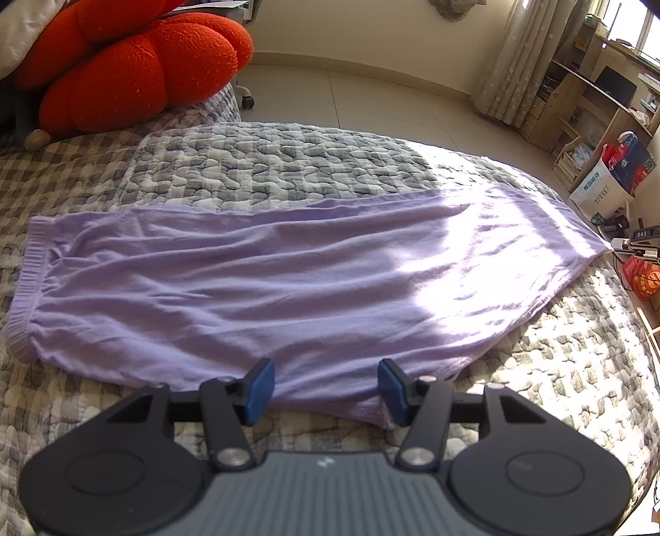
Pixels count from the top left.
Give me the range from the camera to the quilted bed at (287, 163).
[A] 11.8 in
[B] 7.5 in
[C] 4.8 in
[A] 11.8 in
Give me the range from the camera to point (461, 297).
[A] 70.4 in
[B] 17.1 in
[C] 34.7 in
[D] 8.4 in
[D] 8.4 in
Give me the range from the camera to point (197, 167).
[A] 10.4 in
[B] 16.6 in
[A] 10.4 in
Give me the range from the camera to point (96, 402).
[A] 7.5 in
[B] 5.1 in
[B] 5.1 in
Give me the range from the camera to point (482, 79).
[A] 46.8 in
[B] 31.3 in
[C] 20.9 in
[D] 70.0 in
[D] 70.0 in
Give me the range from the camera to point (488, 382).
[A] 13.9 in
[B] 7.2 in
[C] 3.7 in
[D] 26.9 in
[B] 7.2 in
